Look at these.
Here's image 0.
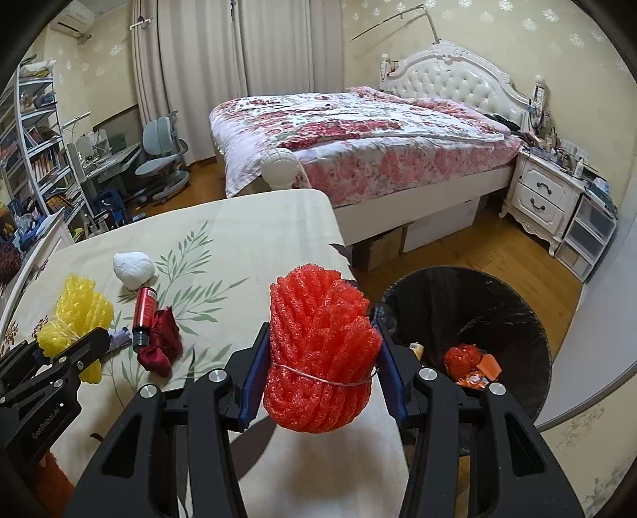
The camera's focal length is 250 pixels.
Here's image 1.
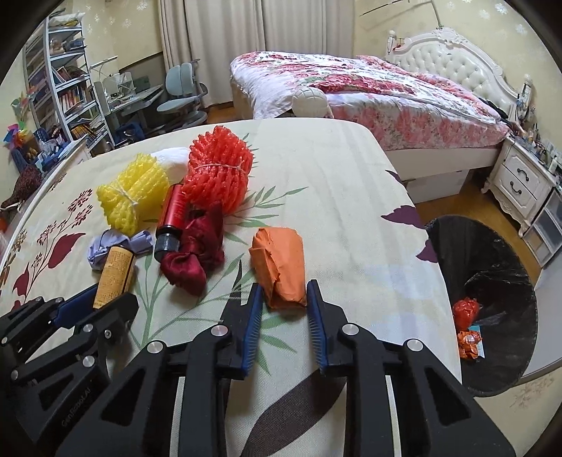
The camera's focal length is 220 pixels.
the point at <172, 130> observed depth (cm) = 191
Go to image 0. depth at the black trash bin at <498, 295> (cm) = 31
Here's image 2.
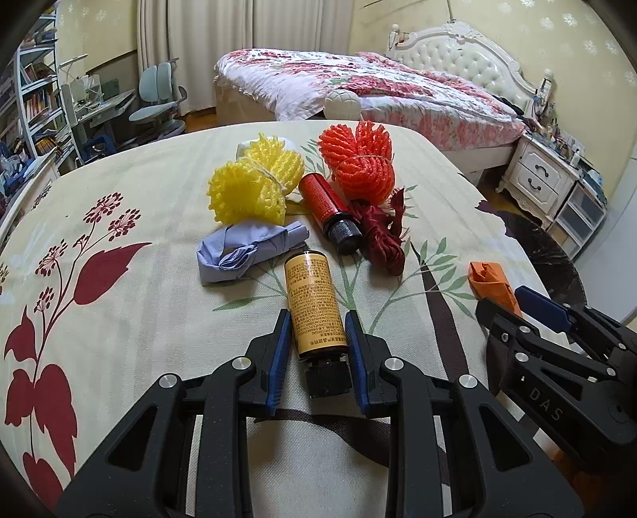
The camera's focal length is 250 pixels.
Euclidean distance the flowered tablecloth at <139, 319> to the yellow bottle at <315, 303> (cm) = 11
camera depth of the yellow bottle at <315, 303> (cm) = 11
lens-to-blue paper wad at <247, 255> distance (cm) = 14
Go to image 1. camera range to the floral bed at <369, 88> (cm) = 54
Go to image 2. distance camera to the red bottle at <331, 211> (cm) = 16
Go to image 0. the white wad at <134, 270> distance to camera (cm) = 22
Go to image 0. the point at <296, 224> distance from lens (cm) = 31
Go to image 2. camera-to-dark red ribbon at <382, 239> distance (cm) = 15
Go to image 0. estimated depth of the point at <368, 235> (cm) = 91
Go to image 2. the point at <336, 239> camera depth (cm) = 16
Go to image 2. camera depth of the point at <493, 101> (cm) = 110
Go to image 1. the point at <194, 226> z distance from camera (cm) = 14
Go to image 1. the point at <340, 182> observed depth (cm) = 20
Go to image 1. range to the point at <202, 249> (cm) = 13
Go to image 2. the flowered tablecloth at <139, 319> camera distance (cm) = 12
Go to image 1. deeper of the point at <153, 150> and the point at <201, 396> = point at <153, 150>
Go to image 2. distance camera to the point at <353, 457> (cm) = 9
